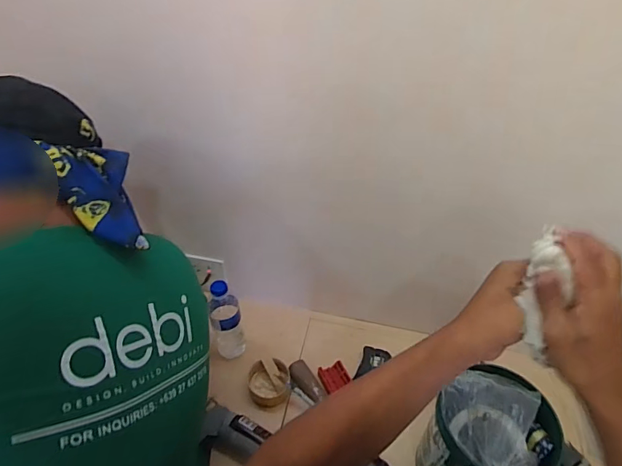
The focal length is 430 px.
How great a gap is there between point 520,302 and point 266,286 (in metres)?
0.612

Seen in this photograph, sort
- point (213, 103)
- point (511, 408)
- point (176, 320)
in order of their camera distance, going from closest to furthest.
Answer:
point (176, 320), point (511, 408), point (213, 103)

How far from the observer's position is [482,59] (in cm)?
60.5

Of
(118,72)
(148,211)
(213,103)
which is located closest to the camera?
(118,72)

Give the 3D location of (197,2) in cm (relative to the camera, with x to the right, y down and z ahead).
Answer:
(-17.1, -34.6, 64.8)

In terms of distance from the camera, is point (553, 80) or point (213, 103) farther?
point (213, 103)

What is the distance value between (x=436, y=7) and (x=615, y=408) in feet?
1.679

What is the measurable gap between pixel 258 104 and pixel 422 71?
292 mm

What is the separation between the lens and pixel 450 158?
2.253 feet

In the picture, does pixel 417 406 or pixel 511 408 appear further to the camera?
pixel 511 408

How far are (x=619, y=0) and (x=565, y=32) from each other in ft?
0.210

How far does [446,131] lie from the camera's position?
0.667m

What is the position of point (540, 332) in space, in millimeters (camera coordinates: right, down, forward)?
(212, 93, 400)

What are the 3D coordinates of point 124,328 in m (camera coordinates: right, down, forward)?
(-0.214, 0.110, 0.492)

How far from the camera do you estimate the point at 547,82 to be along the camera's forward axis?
23.85 inches

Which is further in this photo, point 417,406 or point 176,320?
point 176,320

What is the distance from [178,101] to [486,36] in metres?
0.502

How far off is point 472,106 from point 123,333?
0.560 metres

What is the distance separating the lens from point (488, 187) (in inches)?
26.65

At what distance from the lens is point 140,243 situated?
530mm

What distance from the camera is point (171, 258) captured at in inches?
23.10

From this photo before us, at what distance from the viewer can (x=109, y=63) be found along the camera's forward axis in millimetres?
680

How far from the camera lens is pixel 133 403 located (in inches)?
18.99
